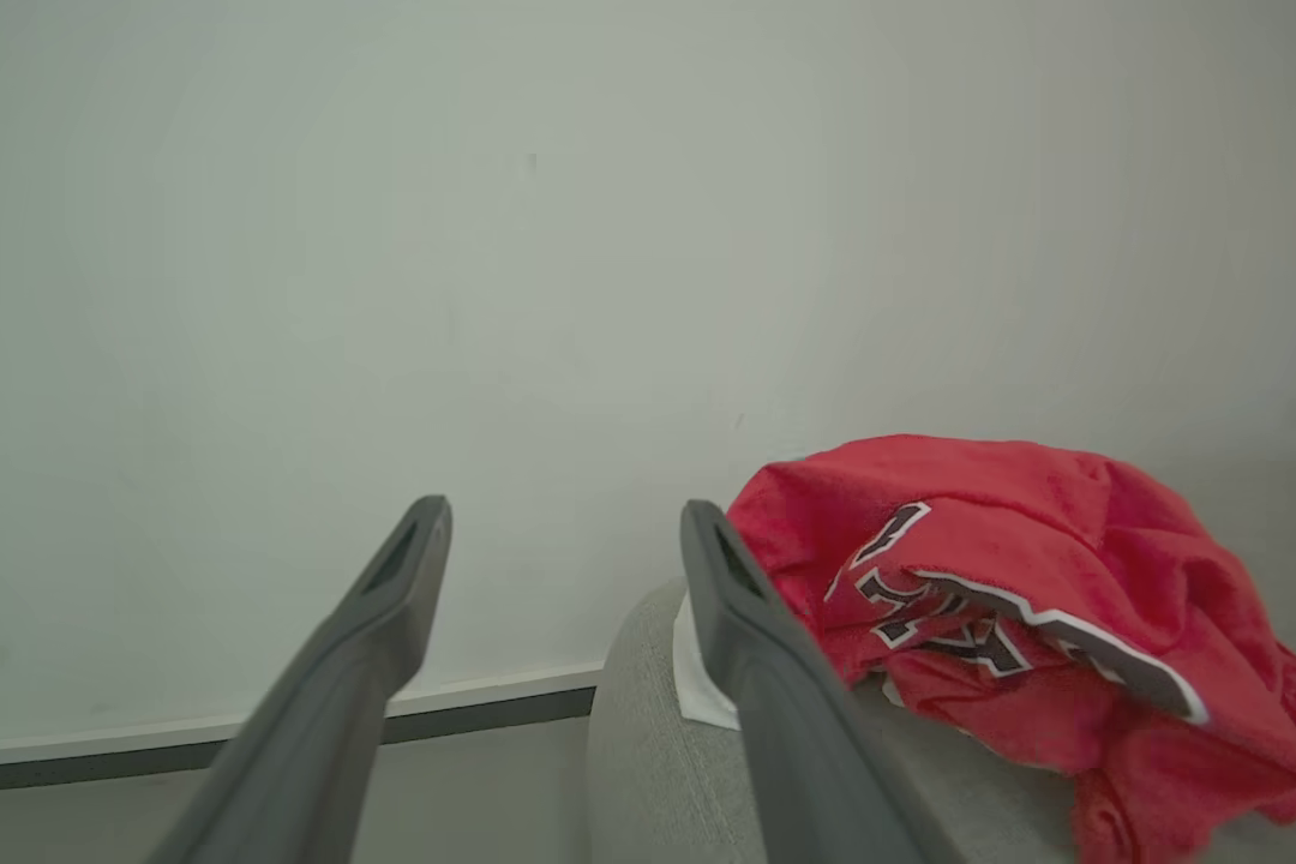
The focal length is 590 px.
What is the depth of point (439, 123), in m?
0.460
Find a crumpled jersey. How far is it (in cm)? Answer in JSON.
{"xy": [1006, 564], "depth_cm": 16.6}
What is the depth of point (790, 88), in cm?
47.4
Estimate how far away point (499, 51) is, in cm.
44.6
